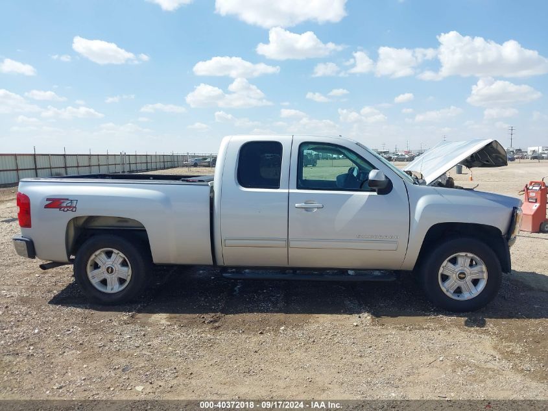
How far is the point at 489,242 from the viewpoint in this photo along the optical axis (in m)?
4.78

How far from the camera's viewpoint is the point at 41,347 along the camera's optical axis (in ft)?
12.6

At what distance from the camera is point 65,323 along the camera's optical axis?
4.38 metres

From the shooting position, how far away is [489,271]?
14.9ft

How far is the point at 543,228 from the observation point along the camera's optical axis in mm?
9047

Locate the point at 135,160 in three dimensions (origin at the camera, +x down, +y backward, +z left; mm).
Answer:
(-4572, -42688, 13978)

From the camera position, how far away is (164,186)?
185 inches

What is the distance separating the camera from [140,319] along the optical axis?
448 cm

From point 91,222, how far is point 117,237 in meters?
0.41

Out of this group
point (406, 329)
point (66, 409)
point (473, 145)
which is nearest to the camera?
point (66, 409)

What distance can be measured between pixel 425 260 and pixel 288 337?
1.76 meters

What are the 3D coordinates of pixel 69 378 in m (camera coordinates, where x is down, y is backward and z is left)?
(1.36, -3.34, 1.61)

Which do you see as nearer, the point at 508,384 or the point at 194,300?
the point at 508,384

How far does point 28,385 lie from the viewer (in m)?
3.25

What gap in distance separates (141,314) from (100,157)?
33.1 meters

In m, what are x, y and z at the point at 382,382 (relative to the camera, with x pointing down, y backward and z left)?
(1.37, -3.30, -0.85)

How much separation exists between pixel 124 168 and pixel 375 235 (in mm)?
37257

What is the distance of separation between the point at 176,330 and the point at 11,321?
1.75 meters

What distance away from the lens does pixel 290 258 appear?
184 inches

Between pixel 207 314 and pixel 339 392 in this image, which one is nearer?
pixel 339 392

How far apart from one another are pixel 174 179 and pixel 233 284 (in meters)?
1.99

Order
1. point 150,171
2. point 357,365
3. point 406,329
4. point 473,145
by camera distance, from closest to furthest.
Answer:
point 357,365
point 406,329
point 473,145
point 150,171

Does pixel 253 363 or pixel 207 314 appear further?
pixel 207 314
